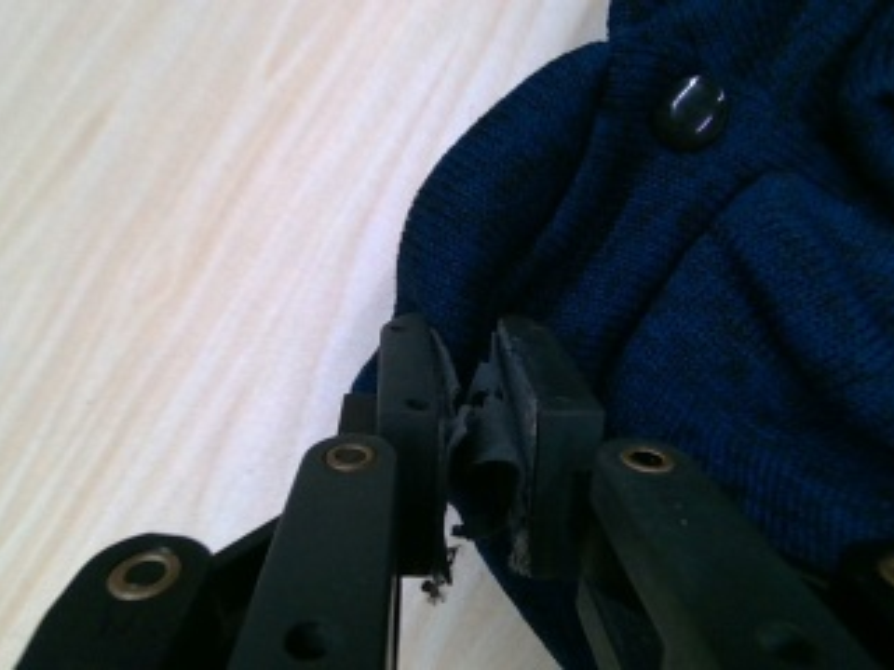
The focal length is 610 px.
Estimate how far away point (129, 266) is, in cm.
19.6
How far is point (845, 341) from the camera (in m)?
0.098
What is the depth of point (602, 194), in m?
0.122
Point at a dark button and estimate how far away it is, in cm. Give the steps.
Position in the image: (688, 110)
Edges: (672, 143), (714, 84)
Apparent size = √((714 - 672)² + (143 - 84)²) = 72 px
Actual size ≈ 1.3 cm
Depth = focal length × actual size / apparent size = 610 × 1.3 / 72 = 11.0 cm
